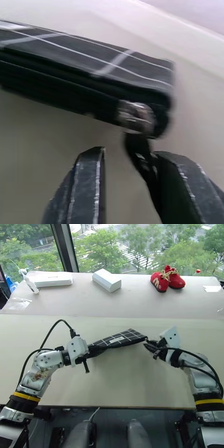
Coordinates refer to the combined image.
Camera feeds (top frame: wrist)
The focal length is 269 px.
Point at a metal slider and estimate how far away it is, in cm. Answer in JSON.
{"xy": [134, 114], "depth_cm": 9.0}
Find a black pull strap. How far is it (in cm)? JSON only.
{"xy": [141, 160], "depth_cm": 9.5}
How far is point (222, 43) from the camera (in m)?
0.231
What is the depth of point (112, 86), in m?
0.094
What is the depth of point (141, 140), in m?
0.094
